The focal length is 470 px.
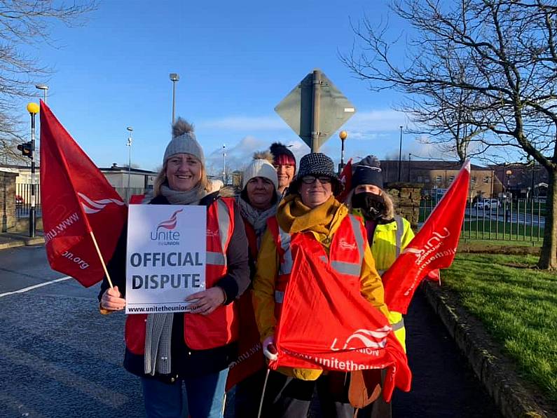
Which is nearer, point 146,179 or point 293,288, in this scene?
point 293,288

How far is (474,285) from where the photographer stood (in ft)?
25.0

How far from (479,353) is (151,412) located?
337 centimetres

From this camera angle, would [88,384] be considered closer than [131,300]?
No

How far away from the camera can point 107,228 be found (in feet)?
9.40

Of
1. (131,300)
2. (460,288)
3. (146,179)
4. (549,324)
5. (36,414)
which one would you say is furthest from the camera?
(146,179)

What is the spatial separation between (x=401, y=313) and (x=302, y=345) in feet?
2.94

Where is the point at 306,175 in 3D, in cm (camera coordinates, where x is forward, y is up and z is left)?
(281, 20, -17)

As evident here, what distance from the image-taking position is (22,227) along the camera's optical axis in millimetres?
19938

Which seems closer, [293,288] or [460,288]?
[293,288]

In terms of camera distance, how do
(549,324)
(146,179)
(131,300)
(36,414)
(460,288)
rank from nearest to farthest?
(131,300) → (36,414) → (549,324) → (460,288) → (146,179)

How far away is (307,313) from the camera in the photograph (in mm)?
2580

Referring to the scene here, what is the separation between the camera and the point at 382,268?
3.17 metres

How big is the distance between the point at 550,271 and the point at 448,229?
7.94 m

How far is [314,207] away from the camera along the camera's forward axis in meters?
2.80

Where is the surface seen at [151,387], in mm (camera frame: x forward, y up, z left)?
(2555, -959, 682)

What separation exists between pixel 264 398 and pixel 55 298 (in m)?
6.42

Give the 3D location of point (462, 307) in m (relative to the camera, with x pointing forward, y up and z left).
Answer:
(6.45, -1.34, -2.49)

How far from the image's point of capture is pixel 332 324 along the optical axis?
2584 mm

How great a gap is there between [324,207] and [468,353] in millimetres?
3325

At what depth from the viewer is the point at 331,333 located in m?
2.57

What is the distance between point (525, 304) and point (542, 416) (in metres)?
3.37

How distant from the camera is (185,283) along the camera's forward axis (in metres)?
2.52
